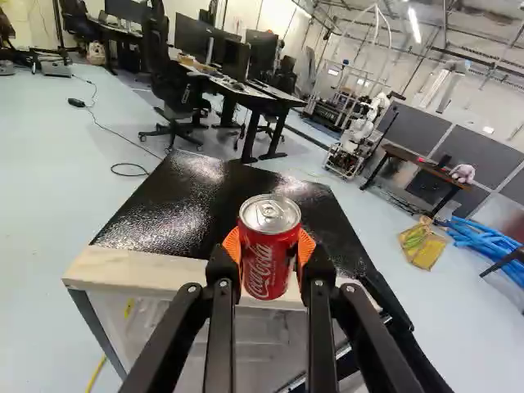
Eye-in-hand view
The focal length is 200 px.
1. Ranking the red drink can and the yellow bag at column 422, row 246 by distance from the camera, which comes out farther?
yellow bag
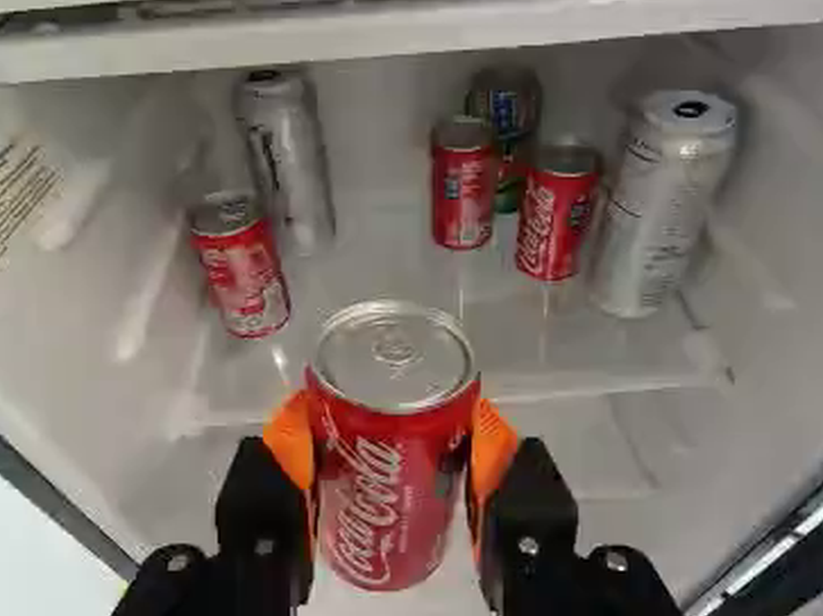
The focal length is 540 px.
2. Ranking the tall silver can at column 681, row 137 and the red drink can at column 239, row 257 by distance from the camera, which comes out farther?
red drink can
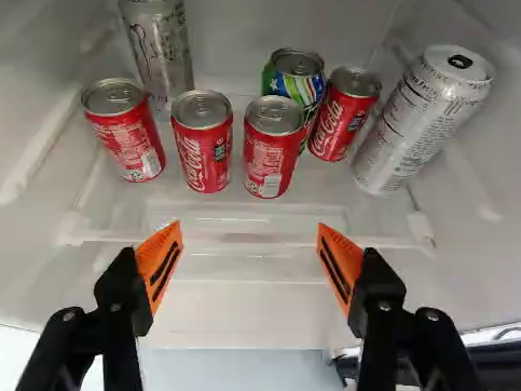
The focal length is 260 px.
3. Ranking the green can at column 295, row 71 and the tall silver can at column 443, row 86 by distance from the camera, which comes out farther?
green can
